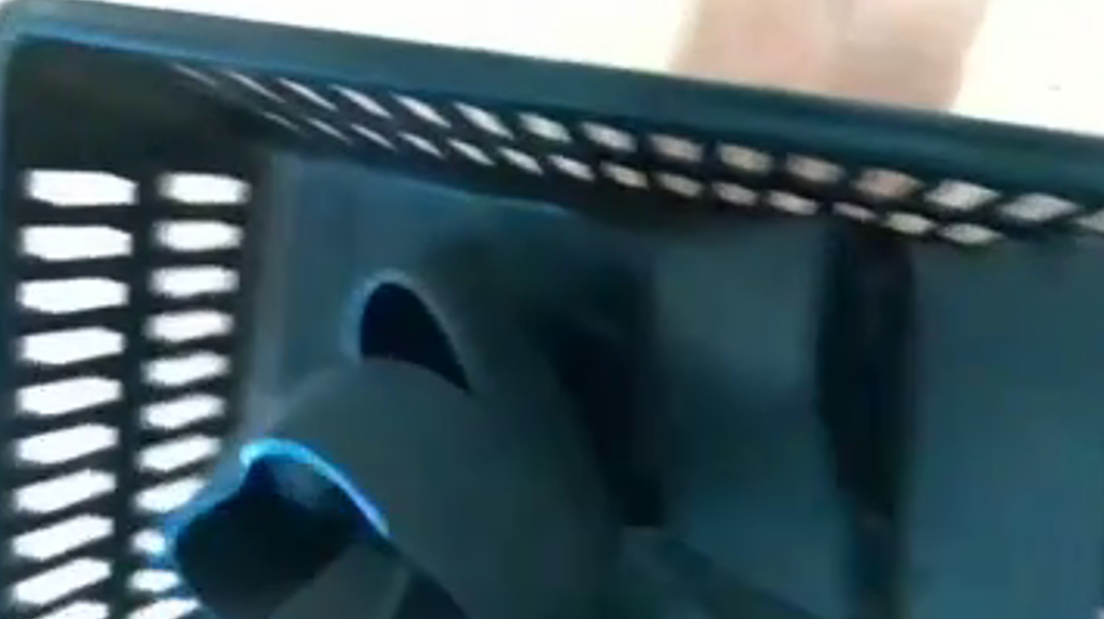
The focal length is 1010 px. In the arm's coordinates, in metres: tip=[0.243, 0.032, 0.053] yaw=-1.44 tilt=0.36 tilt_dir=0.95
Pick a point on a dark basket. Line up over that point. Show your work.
Dark basket: at (222, 157)
Where the gripper would land: (513, 585)
Offset right in the image ≈ -0.049 m
Offset up in the image ≈ 0.052 m
Image right, in the arm's axes = (cos(yaw), sin(yaw)) = (cos(-1.44), sin(-1.44)) = (0.130, -0.991)
Image up, in the arm's axes = (-sin(yaw), cos(yaw)) = (0.991, 0.130)
Move = offset right × image right + offset up × image up = -0.049 × (0.130, -0.991) + 0.052 × (0.991, 0.130) = (0.045, 0.055) m
Target = tip + move = (0.243, 0.032) + (0.045, 0.055) = (0.288, 0.087) m
Length of the move = √(0.045² + 0.055²) = 0.071 m
Lined up already (within 0.02 m)? 0.071 ≥ 0.02, so no
